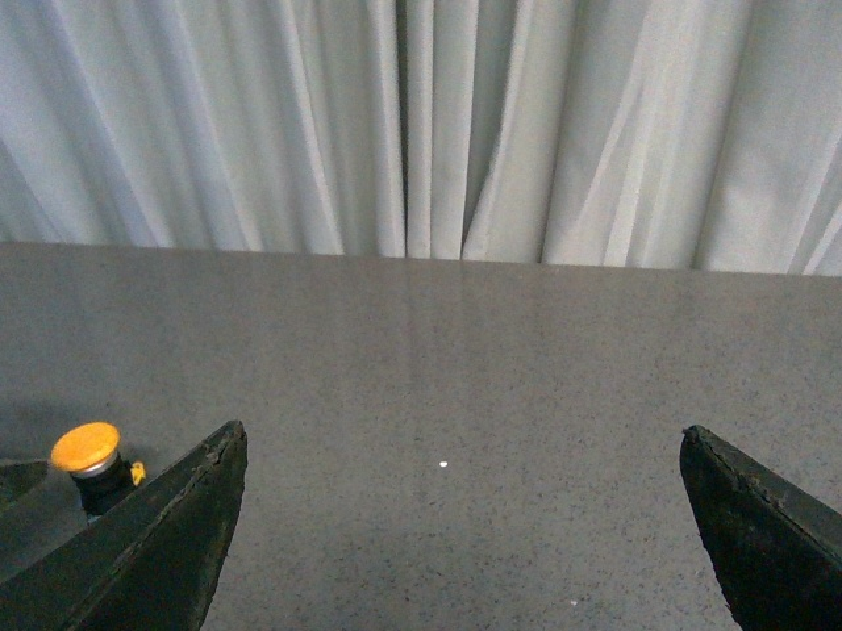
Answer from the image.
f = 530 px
To grab the yellow button at (86, 446), do I steer left or right? Answer in a sentence.
Answer:
Pretty sure it's left.
Robot self-check: advance 100 mm in gripper direction; still short of the yellow button at (86, 446)? Reply YES or NO.
Answer:
YES.
